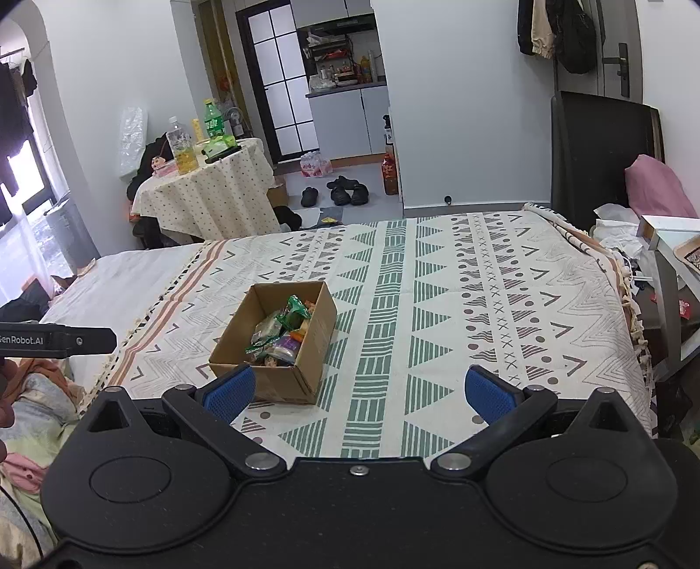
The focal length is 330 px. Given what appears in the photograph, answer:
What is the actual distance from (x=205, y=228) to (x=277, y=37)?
108.70 inches

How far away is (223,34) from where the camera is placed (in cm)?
243.4

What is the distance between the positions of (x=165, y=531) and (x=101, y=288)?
1318mm

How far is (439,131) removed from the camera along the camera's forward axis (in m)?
1.562

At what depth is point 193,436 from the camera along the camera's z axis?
0.065 m

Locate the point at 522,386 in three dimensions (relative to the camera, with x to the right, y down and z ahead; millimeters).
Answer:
(233, 142, 410)

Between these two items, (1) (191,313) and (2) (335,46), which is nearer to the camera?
(1) (191,313)

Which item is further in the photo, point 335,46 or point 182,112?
point 335,46

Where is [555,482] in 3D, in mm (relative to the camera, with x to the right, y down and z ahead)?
(36, 36, 44)

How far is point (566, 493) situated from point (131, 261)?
4.591ft

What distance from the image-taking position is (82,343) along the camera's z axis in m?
0.146

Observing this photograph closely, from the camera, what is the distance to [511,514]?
3.9 centimetres

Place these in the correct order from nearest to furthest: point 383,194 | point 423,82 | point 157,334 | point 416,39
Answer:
point 157,334, point 416,39, point 423,82, point 383,194

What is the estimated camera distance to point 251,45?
2601mm

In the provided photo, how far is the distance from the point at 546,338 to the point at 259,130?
355.9 centimetres

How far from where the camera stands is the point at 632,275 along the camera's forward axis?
1.798 ft

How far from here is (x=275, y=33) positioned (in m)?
2.499

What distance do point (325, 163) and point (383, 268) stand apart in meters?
2.234

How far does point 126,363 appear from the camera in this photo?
602 millimetres

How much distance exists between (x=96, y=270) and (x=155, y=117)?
1085mm

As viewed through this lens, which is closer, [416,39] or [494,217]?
[494,217]

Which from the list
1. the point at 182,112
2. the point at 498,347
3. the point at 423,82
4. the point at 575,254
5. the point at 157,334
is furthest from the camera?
the point at 182,112

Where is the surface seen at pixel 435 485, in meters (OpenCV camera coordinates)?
(0.014, 0.036, 0.050)
